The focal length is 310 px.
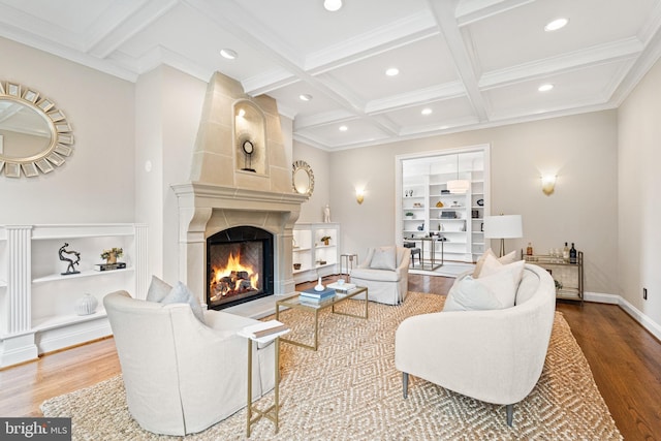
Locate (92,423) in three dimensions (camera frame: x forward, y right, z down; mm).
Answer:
(1817, -1386, 1184)

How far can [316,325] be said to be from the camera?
2.77 metres

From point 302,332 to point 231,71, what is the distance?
3128 millimetres

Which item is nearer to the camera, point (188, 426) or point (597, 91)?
point (188, 426)

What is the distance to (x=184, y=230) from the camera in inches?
136

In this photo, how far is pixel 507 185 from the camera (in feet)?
17.1

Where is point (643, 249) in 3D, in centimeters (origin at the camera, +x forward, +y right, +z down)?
(355, 356, 33)

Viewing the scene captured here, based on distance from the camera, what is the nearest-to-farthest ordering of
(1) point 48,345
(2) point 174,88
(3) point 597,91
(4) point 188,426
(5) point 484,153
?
(4) point 188,426 < (1) point 48,345 < (2) point 174,88 < (3) point 597,91 < (5) point 484,153

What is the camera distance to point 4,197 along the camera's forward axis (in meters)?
2.79

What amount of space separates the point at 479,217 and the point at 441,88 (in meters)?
5.57

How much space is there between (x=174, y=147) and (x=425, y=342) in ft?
10.5

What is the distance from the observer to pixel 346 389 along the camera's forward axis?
2184mm

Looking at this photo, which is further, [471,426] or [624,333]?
[624,333]

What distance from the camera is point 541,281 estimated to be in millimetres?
2229

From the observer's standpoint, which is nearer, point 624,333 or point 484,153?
point 624,333

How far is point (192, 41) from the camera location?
310cm

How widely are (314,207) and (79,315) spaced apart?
4.39m

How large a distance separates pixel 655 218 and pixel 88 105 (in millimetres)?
6035

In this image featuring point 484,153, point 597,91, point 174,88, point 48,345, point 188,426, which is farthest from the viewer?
point 484,153

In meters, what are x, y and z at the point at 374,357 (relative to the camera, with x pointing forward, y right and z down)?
(2.69, 0.38, 1.18)

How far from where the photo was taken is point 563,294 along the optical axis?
456 centimetres

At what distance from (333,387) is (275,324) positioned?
76 centimetres

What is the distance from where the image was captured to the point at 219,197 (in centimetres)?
358
